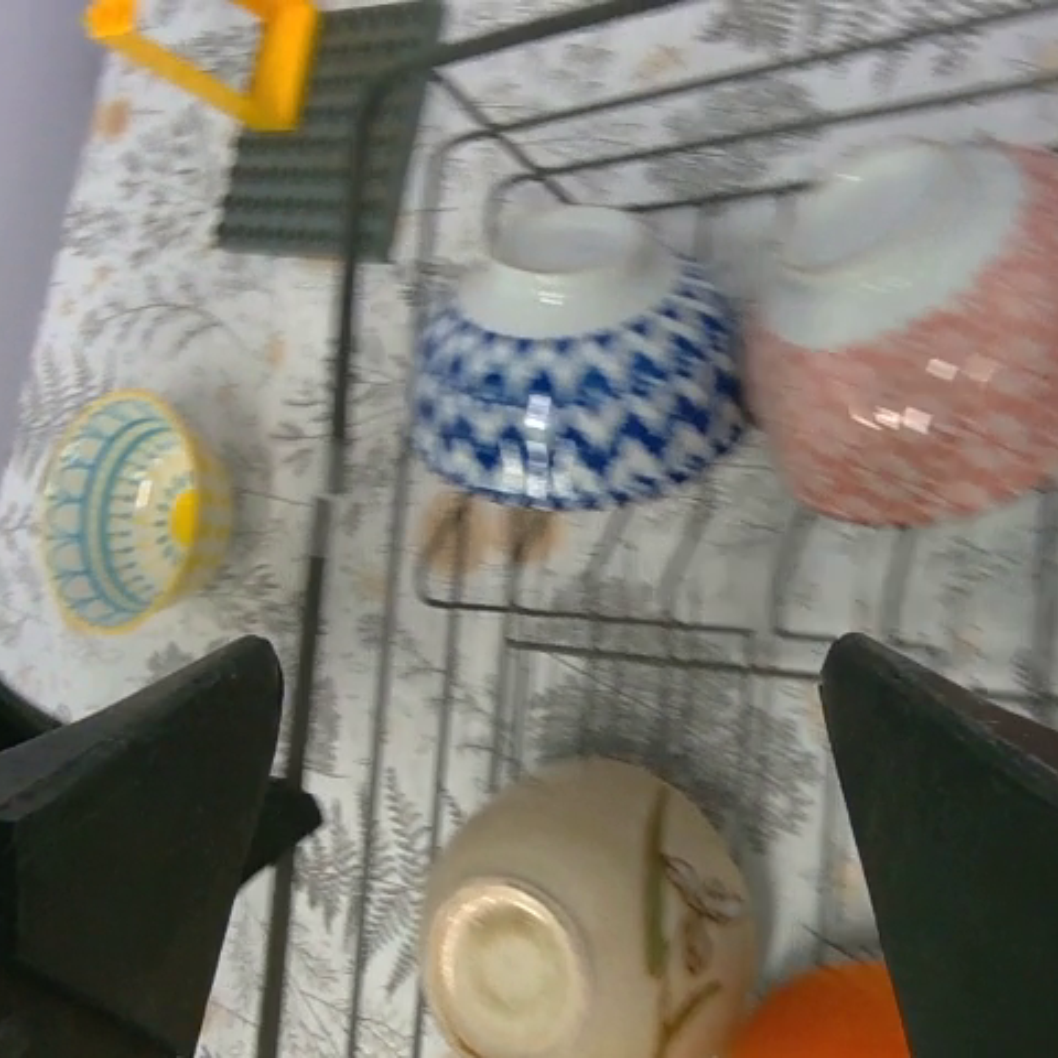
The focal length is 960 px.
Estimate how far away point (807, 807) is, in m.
0.333
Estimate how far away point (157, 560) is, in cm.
51.3
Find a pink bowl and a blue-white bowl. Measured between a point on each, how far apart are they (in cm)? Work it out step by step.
Pink bowl: pixel (957, 331), depth ≈ 22.1 cm
Blue-white bowl: pixel (583, 378), depth ≈ 26.2 cm
Offset in the image plane ≈ 8.6 cm
Depth offset = 26.2 − 22.1 = 4.1 cm
Total distance = √(offset in the image plane² + depth offset²) = √(8.6² + 4.1²) = 9.5 cm
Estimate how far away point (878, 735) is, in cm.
12.5
